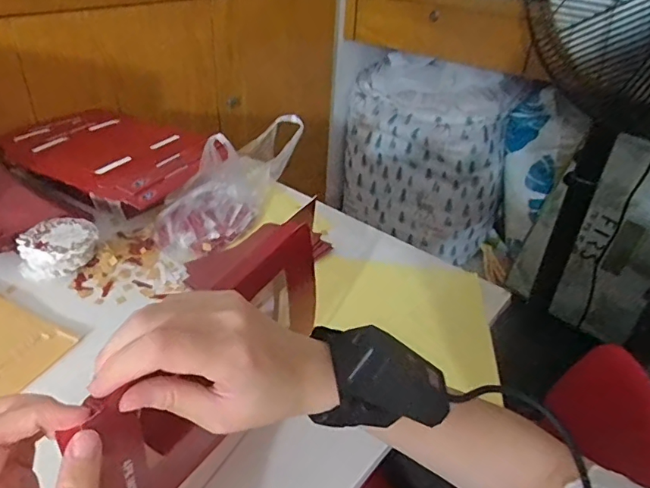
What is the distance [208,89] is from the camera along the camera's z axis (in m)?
1.074

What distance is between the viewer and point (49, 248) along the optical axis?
55.5cm

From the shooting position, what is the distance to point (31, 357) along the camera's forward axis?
0.493 m

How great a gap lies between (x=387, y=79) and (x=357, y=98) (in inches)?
4.24

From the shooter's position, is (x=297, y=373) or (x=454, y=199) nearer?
(x=297, y=373)

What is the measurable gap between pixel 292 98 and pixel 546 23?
0.779 meters

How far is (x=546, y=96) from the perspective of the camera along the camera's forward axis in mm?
1246

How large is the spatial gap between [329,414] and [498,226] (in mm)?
1427

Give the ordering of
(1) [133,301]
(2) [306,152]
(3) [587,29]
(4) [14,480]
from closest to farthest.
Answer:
(4) [14,480] < (1) [133,301] < (3) [587,29] < (2) [306,152]

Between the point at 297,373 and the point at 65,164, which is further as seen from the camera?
the point at 65,164

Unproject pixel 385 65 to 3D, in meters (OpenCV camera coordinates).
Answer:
(0.186, -0.544, 1.514)

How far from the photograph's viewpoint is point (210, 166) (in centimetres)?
64.3

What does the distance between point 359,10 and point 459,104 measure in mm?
388

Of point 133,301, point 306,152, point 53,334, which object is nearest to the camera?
point 53,334

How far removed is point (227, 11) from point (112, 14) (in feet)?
1.001

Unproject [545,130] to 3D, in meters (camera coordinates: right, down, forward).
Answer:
(0.593, -0.304, 1.333)

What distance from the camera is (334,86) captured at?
150.7cm

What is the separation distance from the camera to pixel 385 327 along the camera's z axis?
22.67 inches

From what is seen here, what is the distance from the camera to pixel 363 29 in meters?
1.447

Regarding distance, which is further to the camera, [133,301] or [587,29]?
[587,29]

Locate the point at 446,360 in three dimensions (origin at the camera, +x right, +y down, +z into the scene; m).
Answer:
(0.135, 0.129, 0.552)

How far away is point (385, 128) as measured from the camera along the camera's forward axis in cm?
147.3

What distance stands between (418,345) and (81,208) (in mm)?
510
